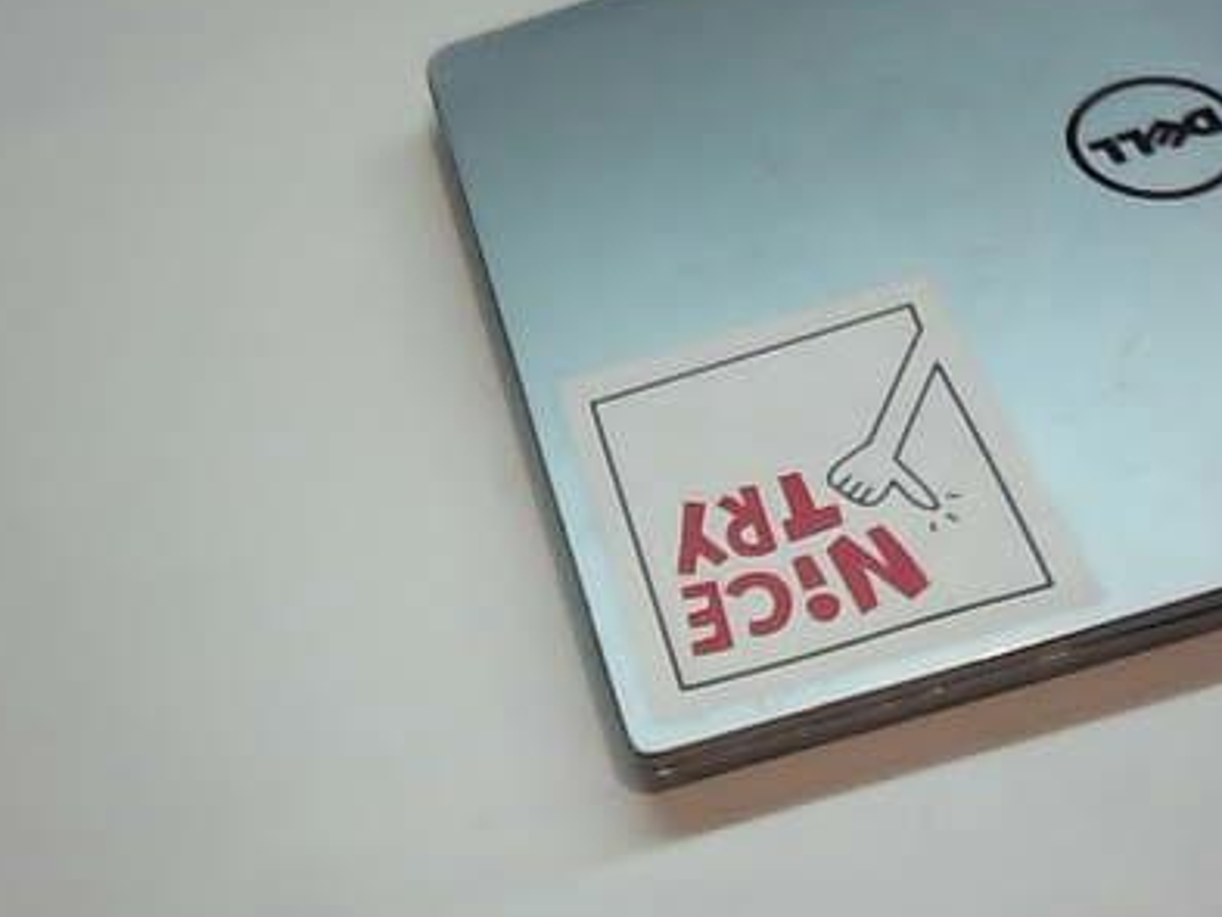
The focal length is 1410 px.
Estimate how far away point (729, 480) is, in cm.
30.3
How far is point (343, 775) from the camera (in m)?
0.305
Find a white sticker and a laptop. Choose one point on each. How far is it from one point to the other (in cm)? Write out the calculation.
White sticker: at (819, 502), depth ≈ 29.6 cm
Laptop: at (990, 256), depth ≈ 32.3 cm
Offset in the image plane ≈ 7.1 cm
Depth offset = 32.3 − 29.6 = 2.7 cm
Distance = √(offset in the image plane² + depth offset²) = √(7.1² + 2.7²) = 7.6 cm
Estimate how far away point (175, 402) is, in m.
0.375
